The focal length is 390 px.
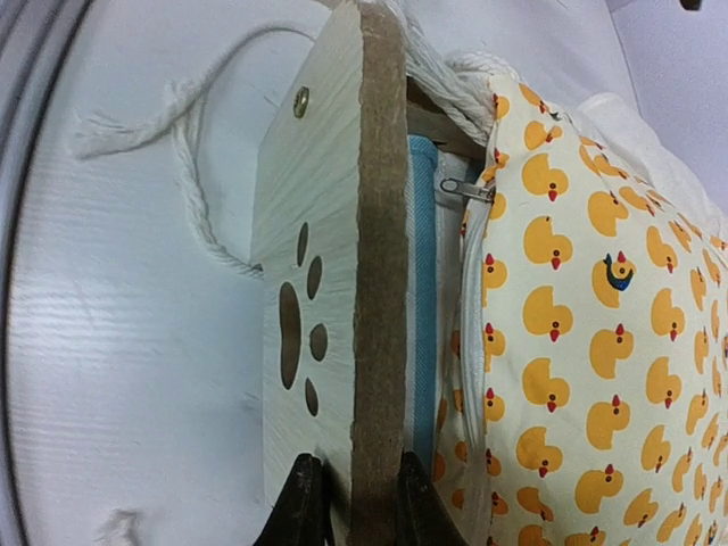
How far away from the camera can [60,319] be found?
0.168 metres

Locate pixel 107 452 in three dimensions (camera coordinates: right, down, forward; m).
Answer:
(-0.137, 0.098, 0.171)

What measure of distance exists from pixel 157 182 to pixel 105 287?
0.213 ft

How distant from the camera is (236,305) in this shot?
0.211m

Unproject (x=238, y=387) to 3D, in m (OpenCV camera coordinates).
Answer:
(-0.066, 0.063, 0.207)

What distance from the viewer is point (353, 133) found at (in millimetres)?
80

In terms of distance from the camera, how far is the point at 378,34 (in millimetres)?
80

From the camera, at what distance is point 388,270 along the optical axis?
77 mm

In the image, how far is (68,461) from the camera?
0.160 m

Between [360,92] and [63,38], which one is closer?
[360,92]

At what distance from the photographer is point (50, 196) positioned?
0.556 ft

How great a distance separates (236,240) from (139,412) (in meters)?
0.111

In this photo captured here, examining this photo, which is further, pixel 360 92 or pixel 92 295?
pixel 92 295

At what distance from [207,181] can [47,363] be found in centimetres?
13.8

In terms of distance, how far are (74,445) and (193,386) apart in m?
0.081

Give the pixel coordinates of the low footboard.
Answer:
(307, 284)

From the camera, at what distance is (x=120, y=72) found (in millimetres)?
189
